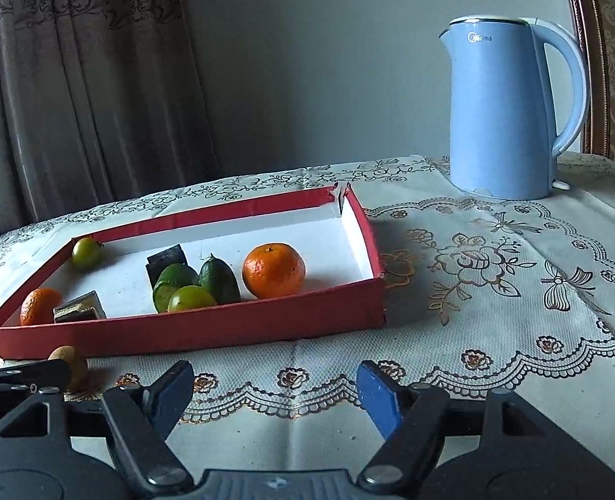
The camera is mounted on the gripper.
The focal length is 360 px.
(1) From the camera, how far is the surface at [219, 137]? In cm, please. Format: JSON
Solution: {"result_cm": 129.6}
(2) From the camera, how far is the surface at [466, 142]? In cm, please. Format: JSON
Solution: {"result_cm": 42.7}
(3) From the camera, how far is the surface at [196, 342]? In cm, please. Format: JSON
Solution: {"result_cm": 21.3}
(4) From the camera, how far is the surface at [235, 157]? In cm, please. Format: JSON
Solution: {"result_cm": 130.9}
